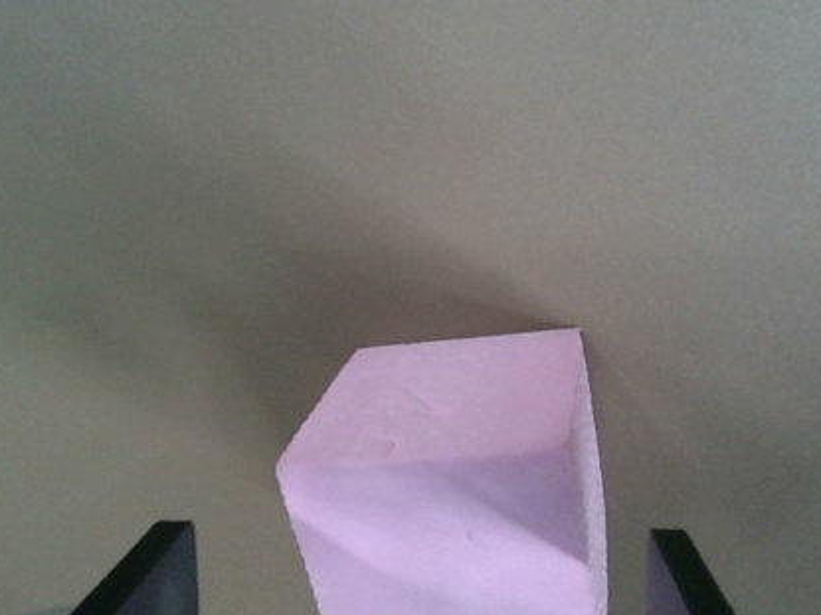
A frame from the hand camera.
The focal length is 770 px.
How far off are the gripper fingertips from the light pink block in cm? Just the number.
2.4
